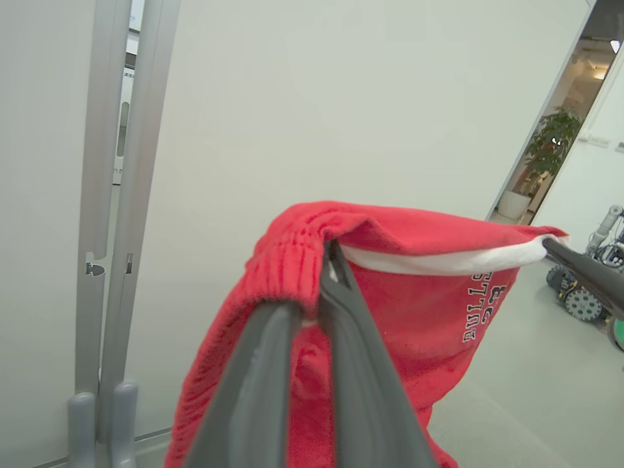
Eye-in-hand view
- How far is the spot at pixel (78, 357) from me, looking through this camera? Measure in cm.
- 47.3 cm
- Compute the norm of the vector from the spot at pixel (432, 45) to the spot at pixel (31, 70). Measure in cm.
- 58.1 cm
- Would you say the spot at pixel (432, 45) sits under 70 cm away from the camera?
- yes
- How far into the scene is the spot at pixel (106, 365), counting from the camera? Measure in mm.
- 509 mm
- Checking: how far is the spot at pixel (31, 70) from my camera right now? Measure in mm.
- 289 mm
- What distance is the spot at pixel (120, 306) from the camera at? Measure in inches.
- 18.7 in
